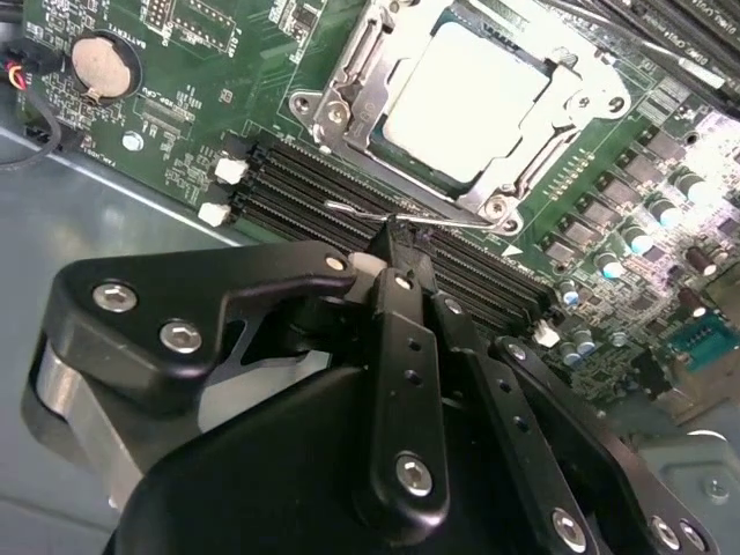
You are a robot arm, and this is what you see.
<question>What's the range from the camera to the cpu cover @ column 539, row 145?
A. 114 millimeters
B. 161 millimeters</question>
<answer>B.</answer>
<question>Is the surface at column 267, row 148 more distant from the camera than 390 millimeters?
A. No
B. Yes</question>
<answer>A.</answer>
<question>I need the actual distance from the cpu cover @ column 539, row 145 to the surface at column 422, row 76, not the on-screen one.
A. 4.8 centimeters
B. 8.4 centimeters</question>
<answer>A.</answer>
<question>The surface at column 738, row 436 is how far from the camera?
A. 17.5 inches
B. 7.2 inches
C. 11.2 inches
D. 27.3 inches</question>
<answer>B.</answer>
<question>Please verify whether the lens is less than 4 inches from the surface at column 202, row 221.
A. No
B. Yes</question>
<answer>A.</answer>
